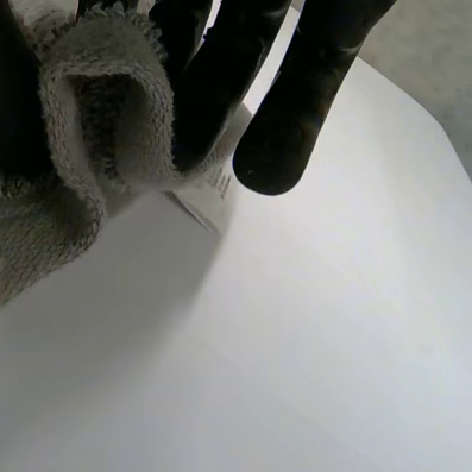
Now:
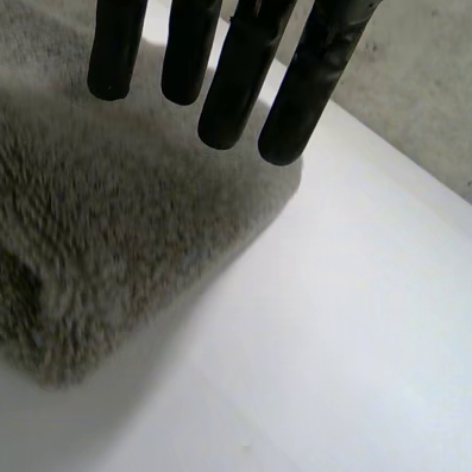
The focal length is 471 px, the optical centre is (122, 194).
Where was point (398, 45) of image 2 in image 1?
out of view
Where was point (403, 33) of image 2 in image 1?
out of view
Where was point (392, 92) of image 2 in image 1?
out of view
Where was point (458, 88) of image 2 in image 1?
out of view
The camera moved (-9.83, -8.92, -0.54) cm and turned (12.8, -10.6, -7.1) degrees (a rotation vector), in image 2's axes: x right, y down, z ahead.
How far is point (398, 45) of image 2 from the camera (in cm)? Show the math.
Same point in image 1: out of view, so can't triangulate
Depth ~ 55.5 cm
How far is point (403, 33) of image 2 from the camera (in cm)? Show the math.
Same point in image 1: out of view, so can't triangulate
Depth ~ 54.9 cm
